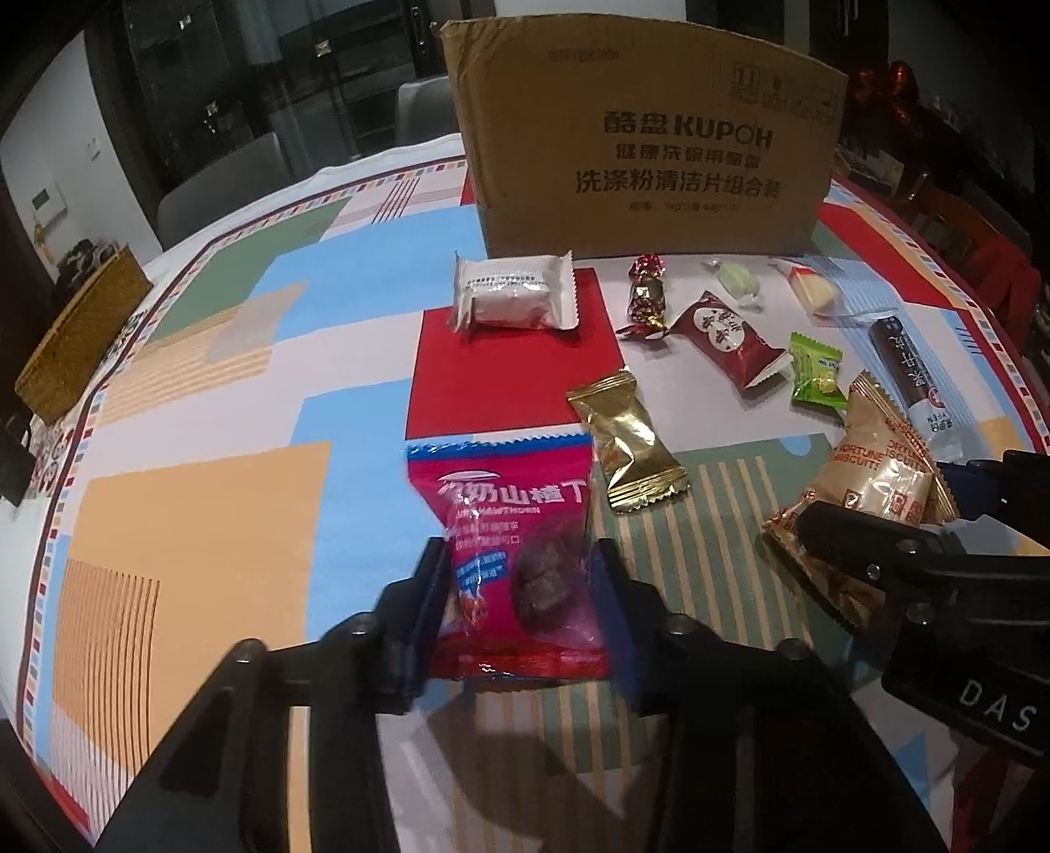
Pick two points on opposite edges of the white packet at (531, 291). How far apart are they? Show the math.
True size ≈ 5.7 cm
Endpoints: (453, 293), (575, 290)
Size in the image = √((575 - 453)² + (293 - 290)²) = 122 px
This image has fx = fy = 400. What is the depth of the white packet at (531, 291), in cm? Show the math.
Distance from the camera = focal length · true size / size in the image = 400 · 5.7 / 122 = 18.7 cm
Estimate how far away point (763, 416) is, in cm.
14.8
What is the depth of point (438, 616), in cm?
9.3
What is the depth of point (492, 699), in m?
0.105
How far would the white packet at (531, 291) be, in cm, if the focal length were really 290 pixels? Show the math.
Distance from the camera = focal length · true size / size in the image = 290 · 5.7 / 122 = 13.5 cm
